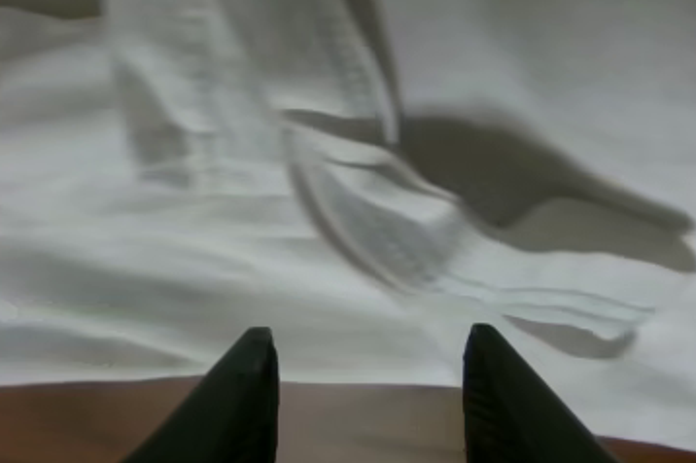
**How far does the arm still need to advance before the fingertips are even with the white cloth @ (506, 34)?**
around 7.2 cm

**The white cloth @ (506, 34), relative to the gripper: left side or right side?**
right

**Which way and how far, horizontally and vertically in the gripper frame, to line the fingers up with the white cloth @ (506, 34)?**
3.1 cm to the right and 3.4 cm up

